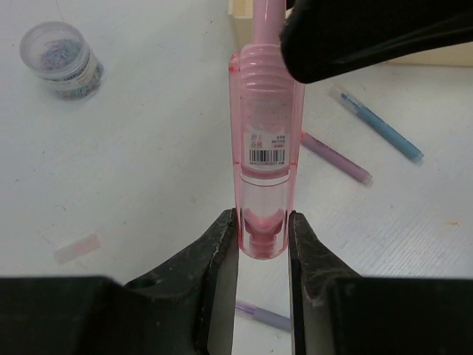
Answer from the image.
The barcode label located at (268, 147) — how wide is it in reality? Answer in a sentence.
The physical width of the barcode label located at (268, 147) comes out to 0.6 in.

The barcode label located at (268, 147) — depth? Answer in a sentence.
The photo places the barcode label located at (268, 147) at a depth of 4.9 in.

